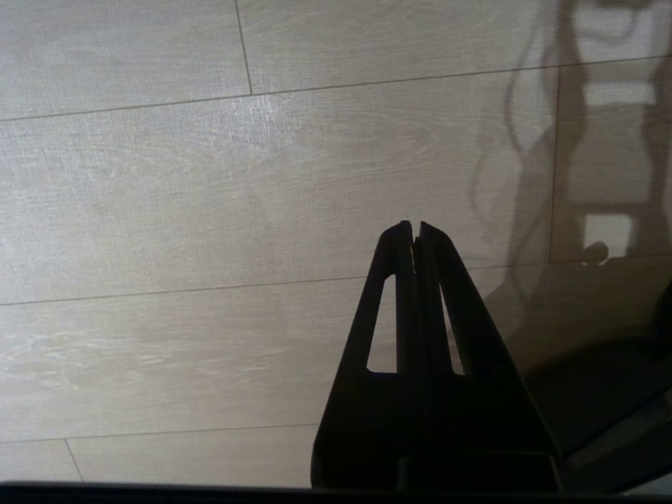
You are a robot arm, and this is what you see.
Need depth of the point at (66, 192) from the camera. In centimeters, please.
Answer: 49.4 centimetres
Give the depth of the point at (524, 85) relative to the camera. In centimeters, please.
Answer: 40.9 centimetres
Need depth of the point at (446, 130) from the camera. In centimeters, please.
Answer: 43.2 centimetres
I'm wondering how far the point at (446, 130) is from the point at (524, 85). In centimeters, please.
Answer: 8.1 centimetres
I want the one farther from the camera, the point at (604, 336) or the point at (313, 75).
Answer: the point at (604, 336)
